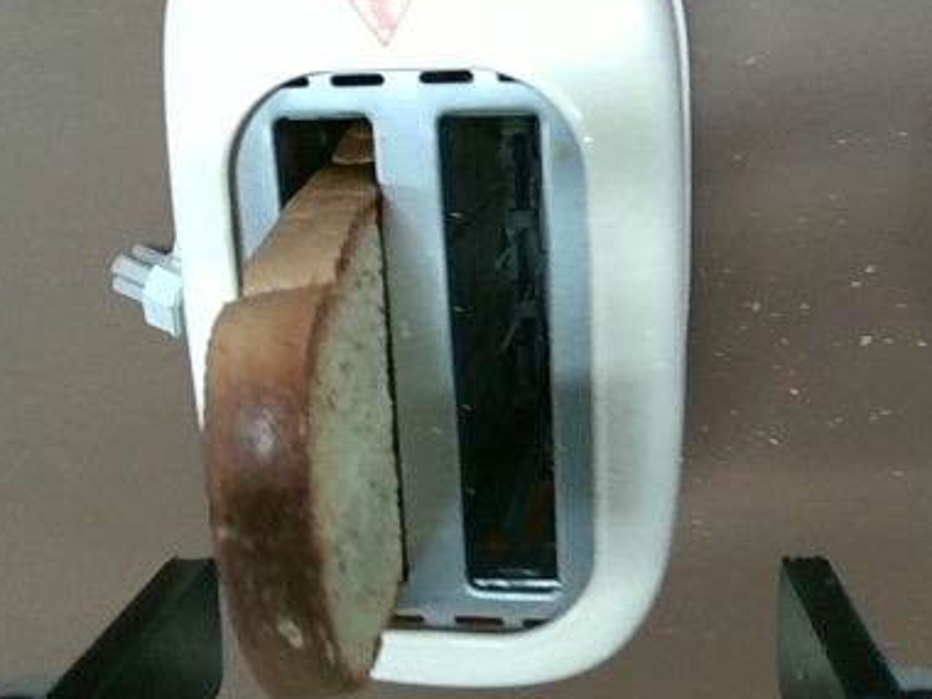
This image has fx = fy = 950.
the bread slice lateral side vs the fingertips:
Left
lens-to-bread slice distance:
7 inches
